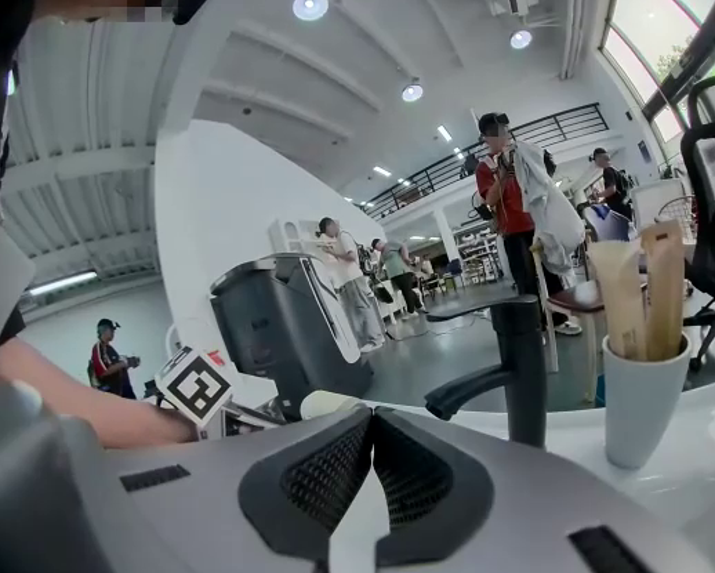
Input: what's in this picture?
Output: a wide-angle view past a gripper's dark tips shows a black faucet and a white cup holding tan packets on a white surface, with several people standing around a large room behind.
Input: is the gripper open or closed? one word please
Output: closed
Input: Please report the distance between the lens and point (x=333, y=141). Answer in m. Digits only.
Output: 5.65
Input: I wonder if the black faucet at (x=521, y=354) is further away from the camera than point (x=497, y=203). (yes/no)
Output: no
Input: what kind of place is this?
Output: a big indoor workspace with high ceilings
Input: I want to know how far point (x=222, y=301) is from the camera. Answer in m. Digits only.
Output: 1.15
